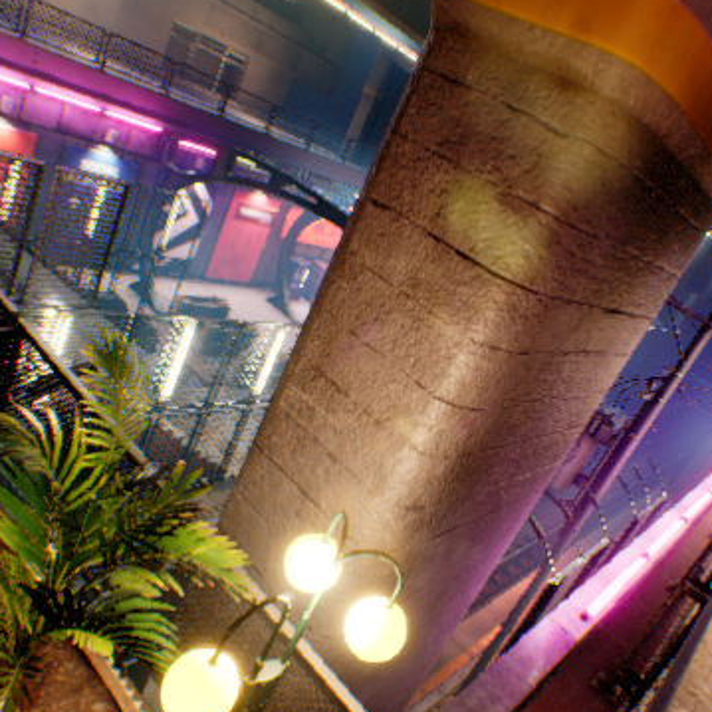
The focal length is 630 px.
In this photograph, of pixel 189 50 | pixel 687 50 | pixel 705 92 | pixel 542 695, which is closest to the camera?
pixel 687 50

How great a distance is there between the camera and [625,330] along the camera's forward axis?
5062 mm

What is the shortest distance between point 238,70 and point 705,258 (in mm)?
37261

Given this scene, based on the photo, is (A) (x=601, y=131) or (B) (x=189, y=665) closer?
(B) (x=189, y=665)

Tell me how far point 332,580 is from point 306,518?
1.39 m

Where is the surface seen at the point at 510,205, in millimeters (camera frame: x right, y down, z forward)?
(859, -816, 3432)

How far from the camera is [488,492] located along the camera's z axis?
16.0 ft

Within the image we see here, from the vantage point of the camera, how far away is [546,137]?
3.30m

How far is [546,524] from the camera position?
83.5ft

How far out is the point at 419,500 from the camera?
4.06 meters

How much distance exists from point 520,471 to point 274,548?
6.85 ft

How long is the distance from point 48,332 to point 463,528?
1013cm

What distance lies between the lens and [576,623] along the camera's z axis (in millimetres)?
6724

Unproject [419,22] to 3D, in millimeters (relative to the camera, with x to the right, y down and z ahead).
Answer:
(3080, -15157, 29658)

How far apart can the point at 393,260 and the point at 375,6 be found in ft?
92.7

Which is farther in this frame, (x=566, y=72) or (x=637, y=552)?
(x=637, y=552)

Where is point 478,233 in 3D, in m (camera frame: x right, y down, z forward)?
(0.71, -0.69, 3.56)

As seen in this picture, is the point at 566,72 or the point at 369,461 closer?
the point at 566,72

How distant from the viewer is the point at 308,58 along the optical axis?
52.8m

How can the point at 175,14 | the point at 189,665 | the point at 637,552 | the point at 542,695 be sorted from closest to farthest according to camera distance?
the point at 189,665 < the point at 542,695 < the point at 637,552 < the point at 175,14

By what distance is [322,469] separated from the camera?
4318mm

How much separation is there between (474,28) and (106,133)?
76.3ft

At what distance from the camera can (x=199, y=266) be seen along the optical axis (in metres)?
29.8
